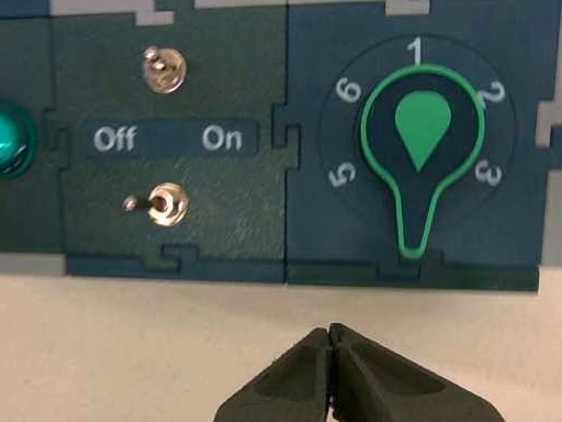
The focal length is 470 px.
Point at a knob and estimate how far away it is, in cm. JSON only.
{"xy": [420, 144], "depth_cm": 15.6}
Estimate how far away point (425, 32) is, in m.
0.17
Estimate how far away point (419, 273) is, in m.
0.18
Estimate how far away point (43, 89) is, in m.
0.19
